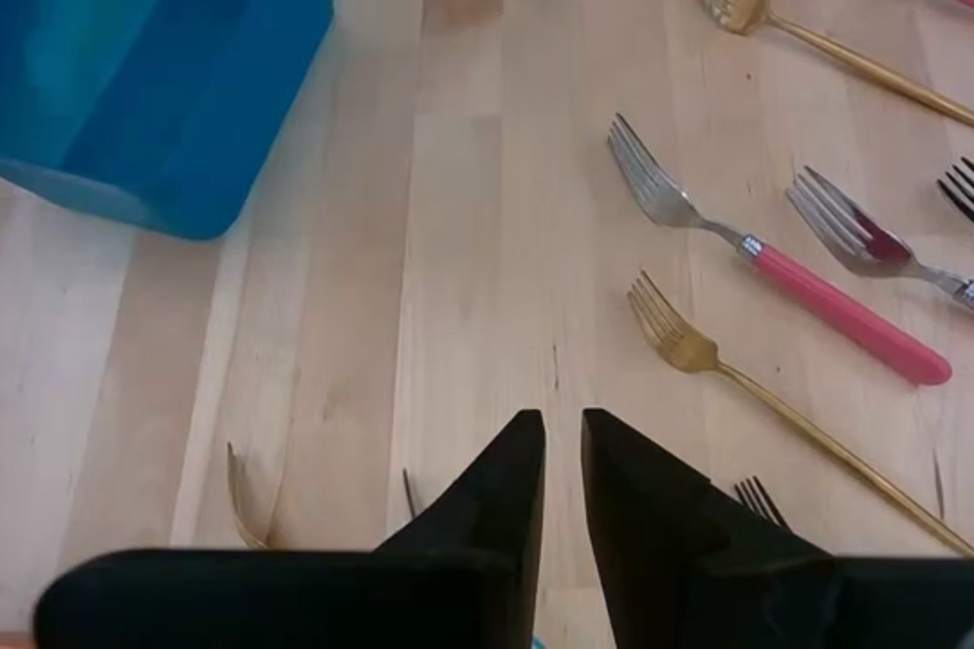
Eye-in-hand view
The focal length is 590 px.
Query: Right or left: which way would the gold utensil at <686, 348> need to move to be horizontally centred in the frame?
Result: Left
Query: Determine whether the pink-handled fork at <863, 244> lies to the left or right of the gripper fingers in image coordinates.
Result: Right
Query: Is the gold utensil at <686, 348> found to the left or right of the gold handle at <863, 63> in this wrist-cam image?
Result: Left
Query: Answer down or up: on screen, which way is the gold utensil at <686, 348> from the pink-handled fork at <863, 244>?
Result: Down
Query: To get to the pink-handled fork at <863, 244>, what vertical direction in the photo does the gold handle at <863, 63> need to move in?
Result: Down
